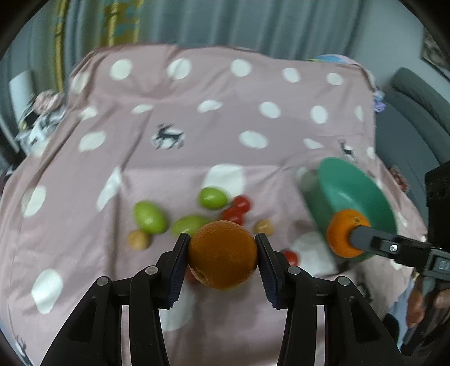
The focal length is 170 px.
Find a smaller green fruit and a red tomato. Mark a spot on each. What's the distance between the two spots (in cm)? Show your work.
Smaller green fruit: at (211, 198), depth ≈ 23.9 cm
Red tomato: at (241, 202), depth ≈ 24.9 cm
Difference across the image ≈ 4.3 cm
Depth difference = 24.9 - 23.9 = 1.0 cm
Distance = √(difference across the image² + depth difference²) = √(4.3² + 1.0²) = 4.4 cm
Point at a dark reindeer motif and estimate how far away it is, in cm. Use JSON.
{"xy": [163, 135], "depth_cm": 35.3}
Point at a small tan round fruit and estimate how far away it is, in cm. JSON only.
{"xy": [139, 240], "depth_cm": 18.4}
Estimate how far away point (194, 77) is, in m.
0.447
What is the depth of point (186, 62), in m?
0.417
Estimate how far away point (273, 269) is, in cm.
7.9
